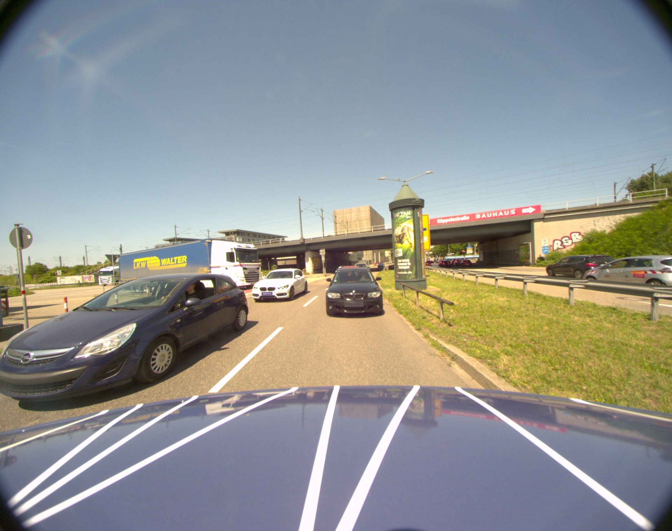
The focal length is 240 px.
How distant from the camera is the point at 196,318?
4.13 metres

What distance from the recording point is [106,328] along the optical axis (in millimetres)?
3141

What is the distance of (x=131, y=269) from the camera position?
23.2 m

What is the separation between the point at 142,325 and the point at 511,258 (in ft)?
154

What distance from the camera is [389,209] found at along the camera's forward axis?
1172cm

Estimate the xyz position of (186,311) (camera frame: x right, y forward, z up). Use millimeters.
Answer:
(-2454, 3847, -704)

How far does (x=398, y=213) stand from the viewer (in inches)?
444

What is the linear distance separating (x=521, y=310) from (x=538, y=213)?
101ft

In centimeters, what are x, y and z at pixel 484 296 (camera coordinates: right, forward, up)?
(595, 951, -115)

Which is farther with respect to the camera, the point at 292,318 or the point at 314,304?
the point at 314,304

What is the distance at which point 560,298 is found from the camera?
31.8ft

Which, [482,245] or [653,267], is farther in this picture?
[482,245]

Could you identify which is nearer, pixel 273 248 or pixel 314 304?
pixel 314 304

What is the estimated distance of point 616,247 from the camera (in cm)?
2229

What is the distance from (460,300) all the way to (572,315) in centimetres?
319

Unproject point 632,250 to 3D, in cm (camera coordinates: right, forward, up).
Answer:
(2655, 2122, 156)

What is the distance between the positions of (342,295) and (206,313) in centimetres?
345

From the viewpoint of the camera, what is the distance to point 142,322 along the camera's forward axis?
332 cm

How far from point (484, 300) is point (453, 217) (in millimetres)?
29014

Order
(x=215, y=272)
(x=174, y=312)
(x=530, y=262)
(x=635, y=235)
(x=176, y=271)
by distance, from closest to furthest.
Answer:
(x=174, y=312)
(x=215, y=272)
(x=176, y=271)
(x=635, y=235)
(x=530, y=262)

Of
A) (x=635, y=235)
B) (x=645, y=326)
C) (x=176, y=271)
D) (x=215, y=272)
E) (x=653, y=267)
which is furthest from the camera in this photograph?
(x=635, y=235)

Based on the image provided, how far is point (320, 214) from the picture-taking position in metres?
54.7

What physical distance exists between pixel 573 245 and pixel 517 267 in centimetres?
603
